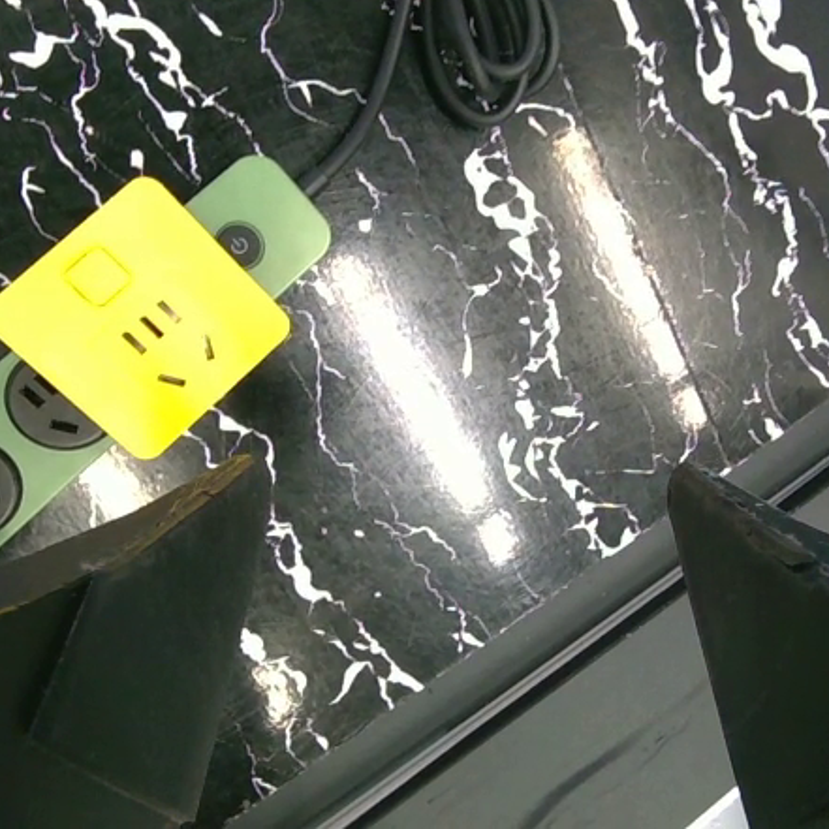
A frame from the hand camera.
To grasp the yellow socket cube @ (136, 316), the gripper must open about 6cm.
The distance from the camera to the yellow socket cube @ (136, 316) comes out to 20cm.
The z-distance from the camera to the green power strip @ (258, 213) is 27cm.
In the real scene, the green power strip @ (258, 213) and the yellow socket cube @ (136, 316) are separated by 8cm, point to point.
